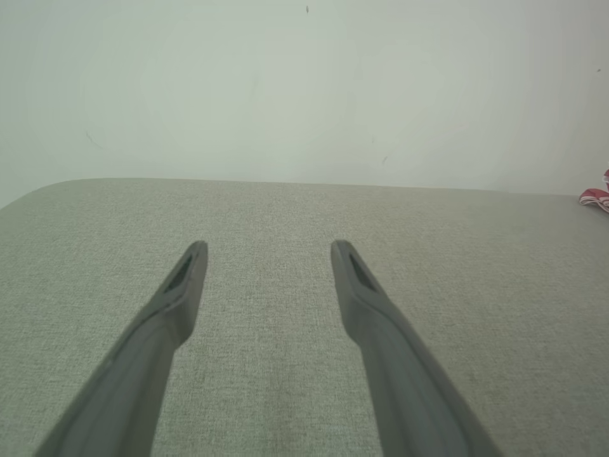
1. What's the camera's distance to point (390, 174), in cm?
69.2 centimetres
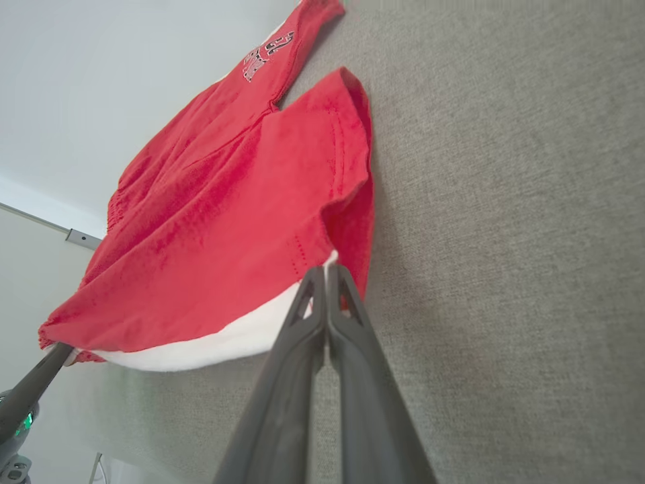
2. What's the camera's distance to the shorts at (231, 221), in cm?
23.2 centimetres
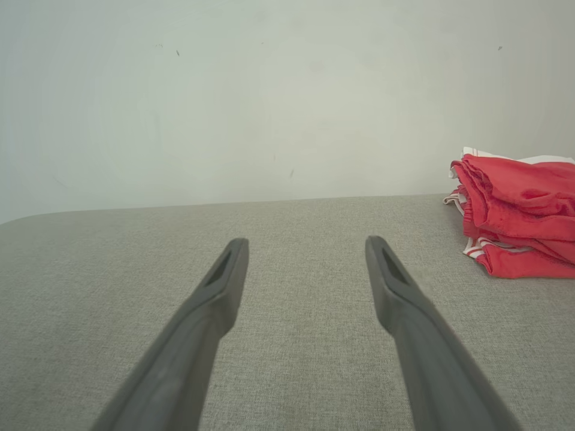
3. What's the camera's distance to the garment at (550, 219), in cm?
24.4 centimetres
